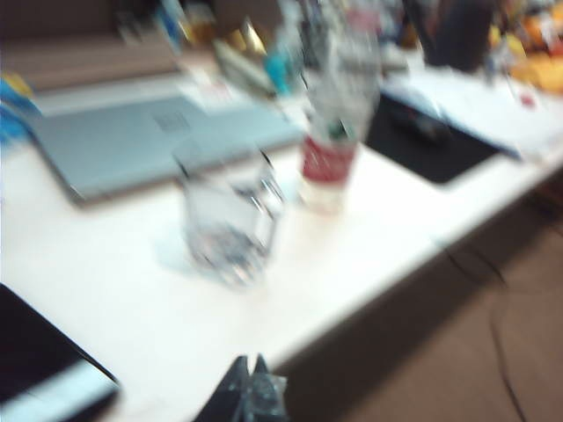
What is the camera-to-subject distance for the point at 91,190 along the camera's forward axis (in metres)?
0.416

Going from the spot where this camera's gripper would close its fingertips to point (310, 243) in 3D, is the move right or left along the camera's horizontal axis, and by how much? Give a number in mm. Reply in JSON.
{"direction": "right", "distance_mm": 33}

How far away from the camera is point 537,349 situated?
1.270 meters

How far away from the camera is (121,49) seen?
73.3cm

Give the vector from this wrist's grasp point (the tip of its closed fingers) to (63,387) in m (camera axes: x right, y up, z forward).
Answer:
(-0.139, -0.077, 0.168)

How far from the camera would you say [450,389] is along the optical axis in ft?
3.686

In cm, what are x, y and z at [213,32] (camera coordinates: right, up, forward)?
(-16.7, 39.6, 88.5)

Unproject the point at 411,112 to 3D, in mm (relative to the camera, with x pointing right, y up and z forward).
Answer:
(207, 168, 677)

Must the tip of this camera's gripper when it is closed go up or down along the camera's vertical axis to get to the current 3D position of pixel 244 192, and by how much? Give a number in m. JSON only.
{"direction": "up", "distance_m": 0.053}

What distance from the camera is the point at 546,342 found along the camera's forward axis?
1298 mm

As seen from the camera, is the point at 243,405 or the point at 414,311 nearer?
the point at 243,405

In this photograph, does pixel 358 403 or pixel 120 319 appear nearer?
pixel 120 319

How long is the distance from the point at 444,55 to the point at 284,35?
1.493ft

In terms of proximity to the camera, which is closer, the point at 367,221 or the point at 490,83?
the point at 367,221

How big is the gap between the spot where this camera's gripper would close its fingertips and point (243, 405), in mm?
12

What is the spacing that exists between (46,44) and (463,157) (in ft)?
2.340

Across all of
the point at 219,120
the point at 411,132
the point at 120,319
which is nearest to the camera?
the point at 120,319

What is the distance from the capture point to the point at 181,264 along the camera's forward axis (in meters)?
0.377

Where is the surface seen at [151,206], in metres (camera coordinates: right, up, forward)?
(-0.151, 0.007, 0.439)

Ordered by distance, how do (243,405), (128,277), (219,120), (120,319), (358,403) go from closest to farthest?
(243,405)
(120,319)
(128,277)
(219,120)
(358,403)

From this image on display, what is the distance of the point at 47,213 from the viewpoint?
0.409 meters

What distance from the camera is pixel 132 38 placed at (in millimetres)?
739

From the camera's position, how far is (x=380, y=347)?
1200 mm

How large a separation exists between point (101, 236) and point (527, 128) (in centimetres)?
70.9

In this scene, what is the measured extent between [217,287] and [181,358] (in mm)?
74

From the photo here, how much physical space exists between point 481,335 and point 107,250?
125.3cm

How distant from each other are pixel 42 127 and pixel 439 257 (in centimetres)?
50.8
